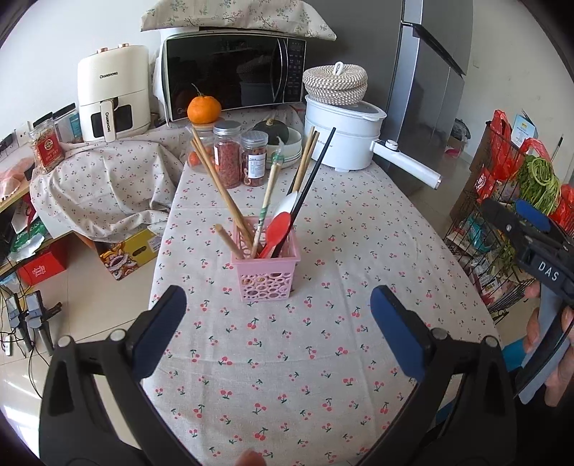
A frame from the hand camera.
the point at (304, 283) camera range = 33.1 centimetres
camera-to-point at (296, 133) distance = 57.7 centimetres
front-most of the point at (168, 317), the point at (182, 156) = The point at (168, 317)
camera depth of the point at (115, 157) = 46.9 centimetres
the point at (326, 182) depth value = 54.1 centimetres
